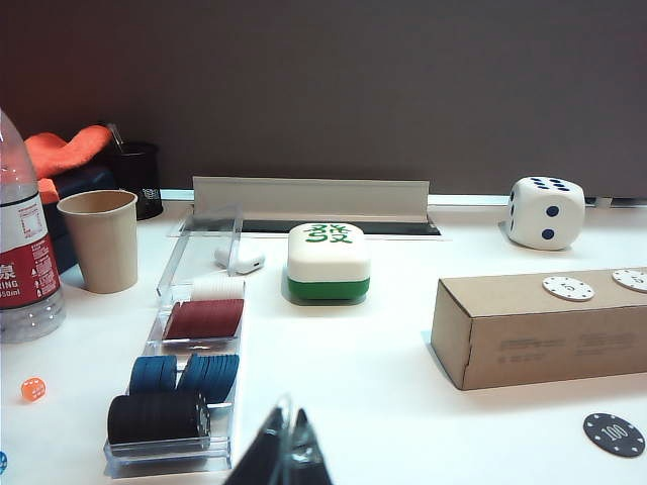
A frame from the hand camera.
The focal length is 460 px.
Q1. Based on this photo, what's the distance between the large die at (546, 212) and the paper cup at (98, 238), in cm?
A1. Approximately 53.4 cm

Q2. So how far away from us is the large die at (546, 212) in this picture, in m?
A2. Approximately 0.603 m

